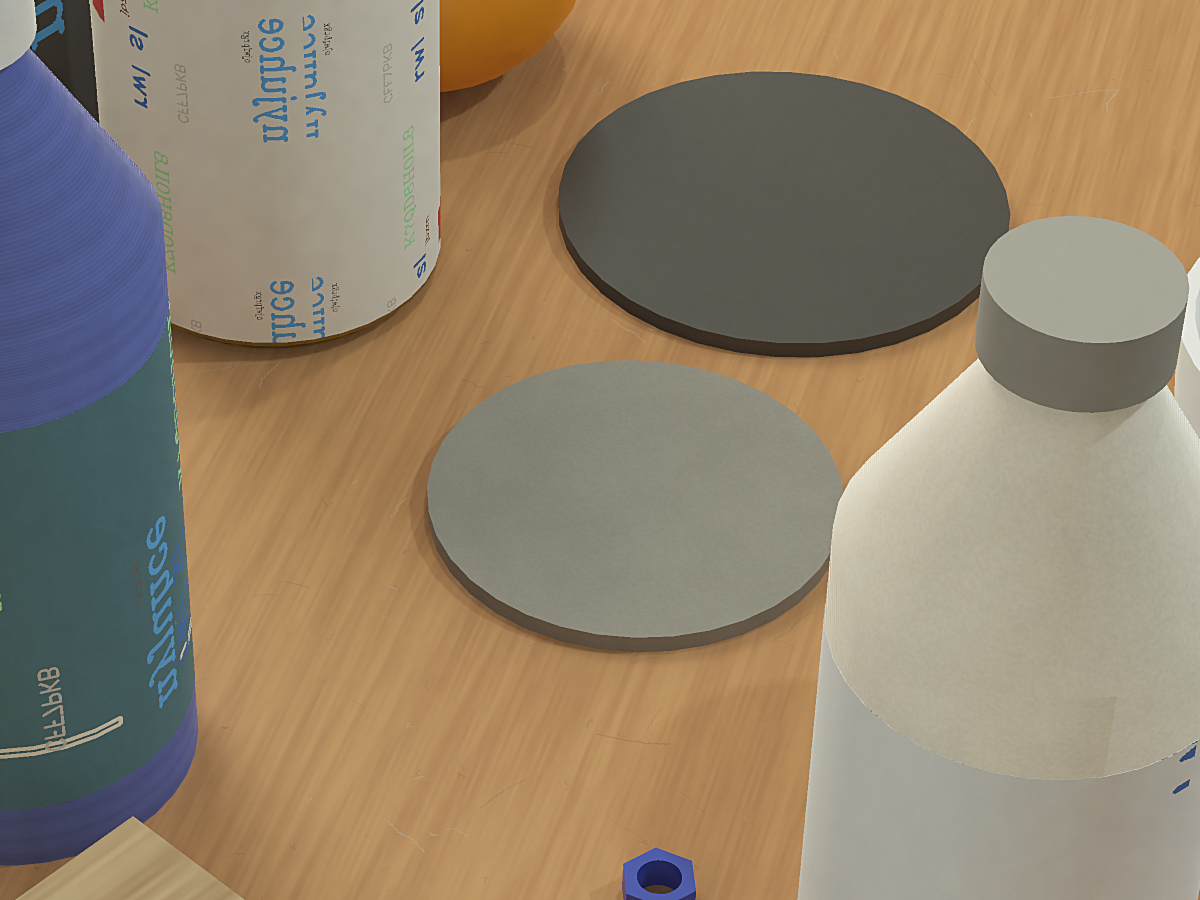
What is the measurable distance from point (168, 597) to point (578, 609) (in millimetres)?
99

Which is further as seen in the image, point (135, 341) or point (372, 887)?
point (372, 887)

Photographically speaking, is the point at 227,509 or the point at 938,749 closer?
the point at 938,749

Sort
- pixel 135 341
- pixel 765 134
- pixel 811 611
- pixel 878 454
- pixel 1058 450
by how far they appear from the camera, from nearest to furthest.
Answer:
pixel 1058 450, pixel 878 454, pixel 135 341, pixel 811 611, pixel 765 134

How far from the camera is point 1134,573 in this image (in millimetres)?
521

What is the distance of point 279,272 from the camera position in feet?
2.469

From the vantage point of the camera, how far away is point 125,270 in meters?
0.588

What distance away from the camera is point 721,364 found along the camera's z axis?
2.530 feet

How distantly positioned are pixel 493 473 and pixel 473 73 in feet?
0.418

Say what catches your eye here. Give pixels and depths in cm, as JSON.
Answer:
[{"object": "bottle", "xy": [1023, 605], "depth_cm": 52.1}]

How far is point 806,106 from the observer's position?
2.752 feet

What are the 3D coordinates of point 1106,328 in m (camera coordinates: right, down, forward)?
(0.072, -0.017, 0.505)

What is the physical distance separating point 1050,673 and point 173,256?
0.958ft

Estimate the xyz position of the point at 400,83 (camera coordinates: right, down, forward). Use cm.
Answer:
(-4.2, -7.7, 73.8)

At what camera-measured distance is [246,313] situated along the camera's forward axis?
2.493 ft

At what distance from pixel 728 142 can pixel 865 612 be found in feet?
1.007

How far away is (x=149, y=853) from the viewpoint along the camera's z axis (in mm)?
631

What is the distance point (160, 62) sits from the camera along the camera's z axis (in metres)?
0.723
